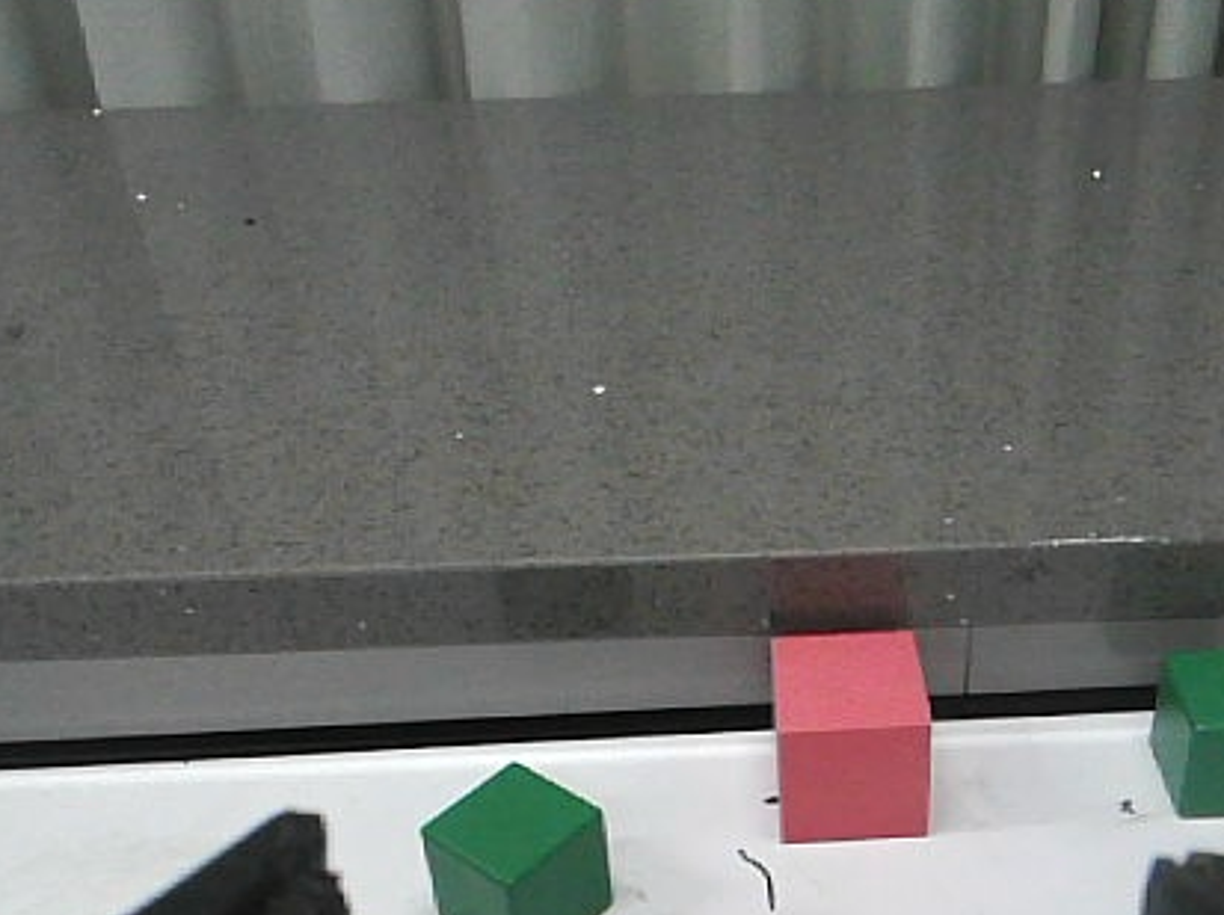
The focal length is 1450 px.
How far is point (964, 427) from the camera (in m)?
0.665
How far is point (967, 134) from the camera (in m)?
1.013
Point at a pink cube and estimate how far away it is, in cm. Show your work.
Location: (852, 697)
Opposite edges: (848, 636), (858, 837)
Apparent span = sqrt((858 - 848)**2 + (837 - 636)**2) = 201 px
Physical span ~ 8.0 cm
Depth = focal length * physical span / apparent span = 1450 * 8.0 / 201 = 57.7 cm
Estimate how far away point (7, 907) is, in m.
0.565
